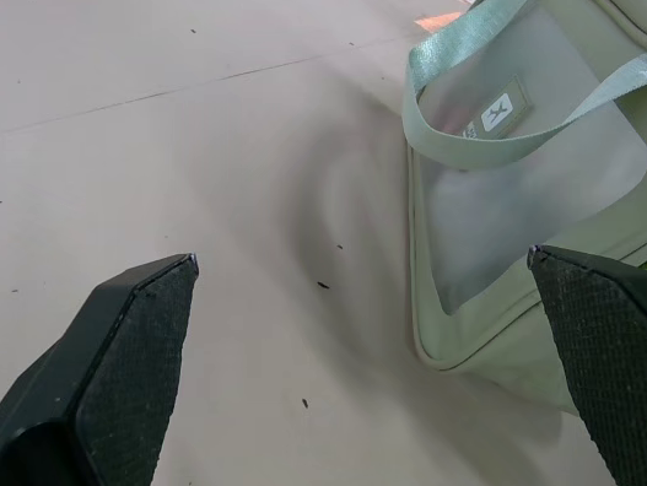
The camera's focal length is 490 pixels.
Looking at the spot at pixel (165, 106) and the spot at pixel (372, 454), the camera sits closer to the spot at pixel (372, 454).
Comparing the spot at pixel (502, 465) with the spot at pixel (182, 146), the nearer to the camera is the spot at pixel (502, 465).
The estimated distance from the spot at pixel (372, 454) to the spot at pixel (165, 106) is twenty-two centimetres.
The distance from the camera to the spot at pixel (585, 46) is twenty-one centimetres.
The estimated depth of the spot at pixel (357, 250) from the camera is twenty-six centimetres.
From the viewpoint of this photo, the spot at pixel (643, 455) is seven centimetres away.
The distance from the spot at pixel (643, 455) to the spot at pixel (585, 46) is twenty centimetres.
